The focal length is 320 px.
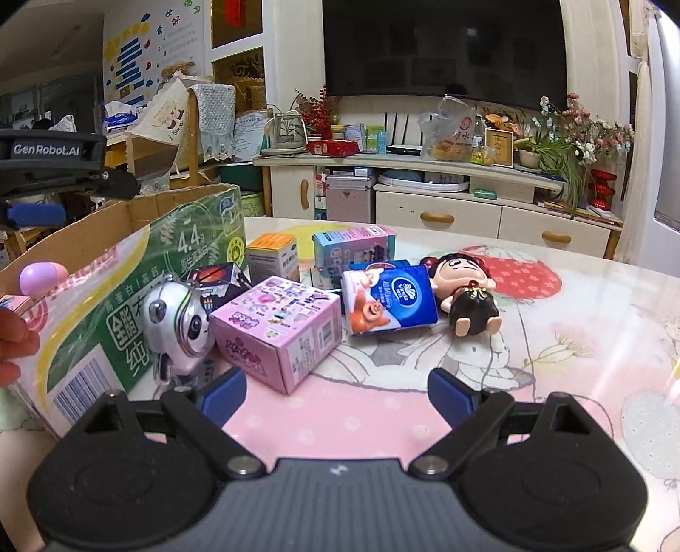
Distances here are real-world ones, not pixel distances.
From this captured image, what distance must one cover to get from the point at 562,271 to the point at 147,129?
1601mm

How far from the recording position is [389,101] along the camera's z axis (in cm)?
128.9

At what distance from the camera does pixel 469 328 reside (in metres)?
0.220

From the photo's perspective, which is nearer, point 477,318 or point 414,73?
point 477,318

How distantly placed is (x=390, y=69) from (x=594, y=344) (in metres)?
1.452

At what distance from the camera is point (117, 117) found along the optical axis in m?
1.085

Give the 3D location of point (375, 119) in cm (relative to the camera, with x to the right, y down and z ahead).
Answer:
(16.8, -87.6, 135.6)

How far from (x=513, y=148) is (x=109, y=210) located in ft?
4.618

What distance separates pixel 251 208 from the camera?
155.1cm

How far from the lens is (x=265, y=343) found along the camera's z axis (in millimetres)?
185

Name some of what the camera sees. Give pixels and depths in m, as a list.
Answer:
- cartoon doll (466,289): 0.226 m
- blue tissue pack (389,299): 0.236 m
- tabletop (553,382): 0.190 m
- pink carton (281,329): 0.189 m

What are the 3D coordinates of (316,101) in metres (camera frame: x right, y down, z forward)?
(-0.120, -0.996, 1.371)

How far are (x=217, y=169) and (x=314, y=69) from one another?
741 mm

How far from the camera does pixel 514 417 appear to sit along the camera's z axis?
0.075 meters

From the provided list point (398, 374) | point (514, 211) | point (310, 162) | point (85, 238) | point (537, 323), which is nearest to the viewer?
point (398, 374)

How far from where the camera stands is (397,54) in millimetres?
1111

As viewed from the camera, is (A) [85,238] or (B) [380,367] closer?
(B) [380,367]

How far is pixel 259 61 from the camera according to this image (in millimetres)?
1342
